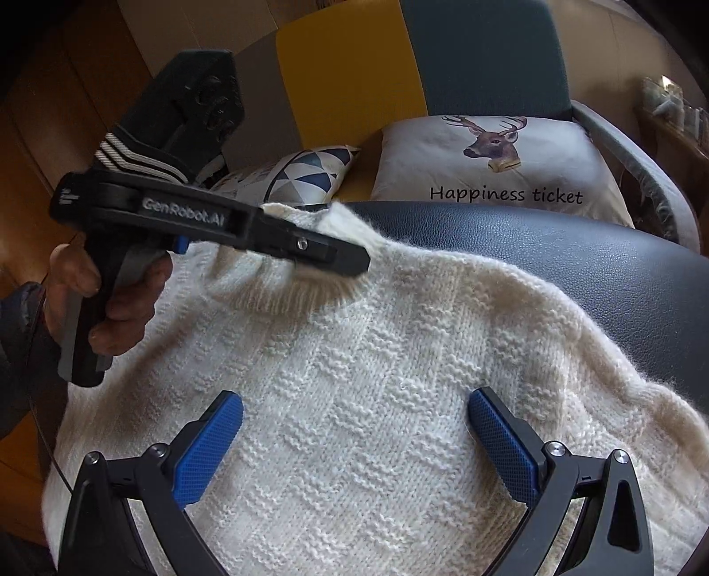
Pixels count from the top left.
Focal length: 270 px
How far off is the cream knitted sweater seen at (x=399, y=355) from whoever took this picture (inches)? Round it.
I'd say 6 in.
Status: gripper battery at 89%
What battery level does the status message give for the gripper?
The gripper battery is at 89%.
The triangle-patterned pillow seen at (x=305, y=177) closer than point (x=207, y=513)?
Nope
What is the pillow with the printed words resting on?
A multicolored padded chair
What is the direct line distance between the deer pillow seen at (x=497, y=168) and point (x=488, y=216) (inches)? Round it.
12 in
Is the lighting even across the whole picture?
No, the middle is fairly well lit but the corners are dark.
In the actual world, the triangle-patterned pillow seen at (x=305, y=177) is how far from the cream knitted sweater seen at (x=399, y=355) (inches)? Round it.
Estimated: 22 in.
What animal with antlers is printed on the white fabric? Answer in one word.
Deer
